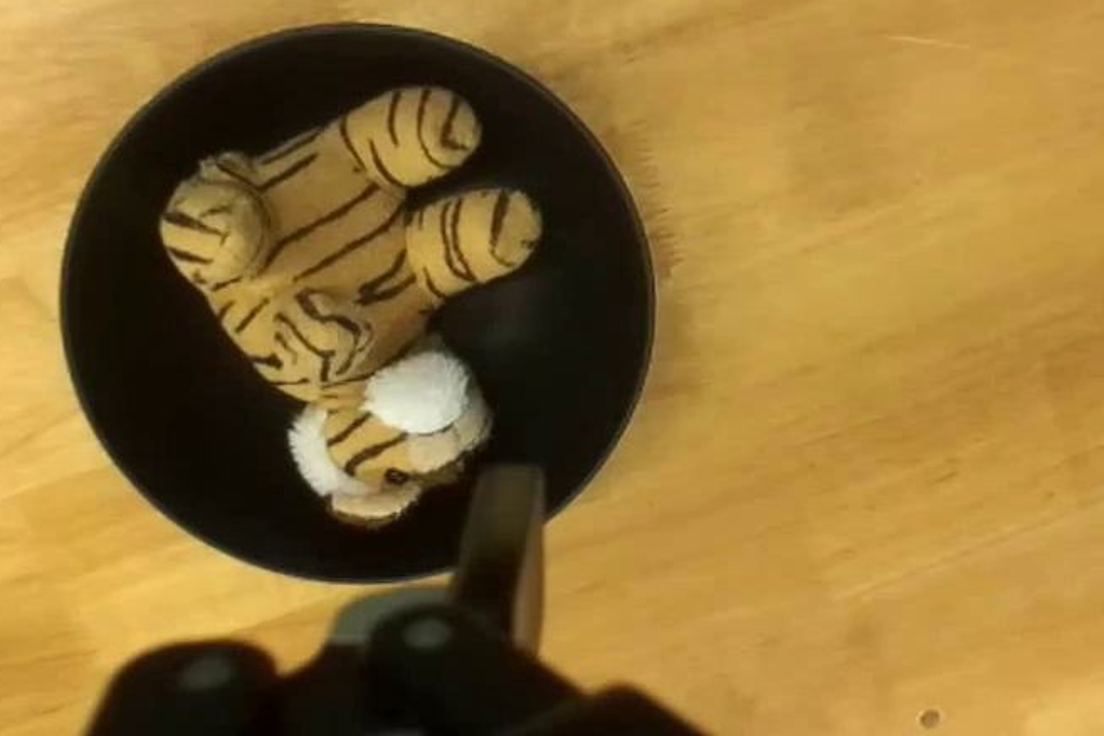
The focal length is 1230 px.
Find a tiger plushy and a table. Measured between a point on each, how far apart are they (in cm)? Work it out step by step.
Tiger plushy: at (325, 254), depth ≈ 37.5 cm
Table: at (985, 189), depth ≈ 45.4 cm
Difference in the image plane ≈ 22.5 cm
Depth difference = 45.4 - 37.5 = 7.9 cm
Total distance = sqrt(difference in the image plane^2 + depth difference^2) = sqrt(22.5^2 + 7.9^2) = 23.8 cm
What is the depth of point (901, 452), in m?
0.481
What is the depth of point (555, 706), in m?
0.099
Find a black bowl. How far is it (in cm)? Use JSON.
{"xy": [585, 341], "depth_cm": 41.1}
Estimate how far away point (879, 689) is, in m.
0.512
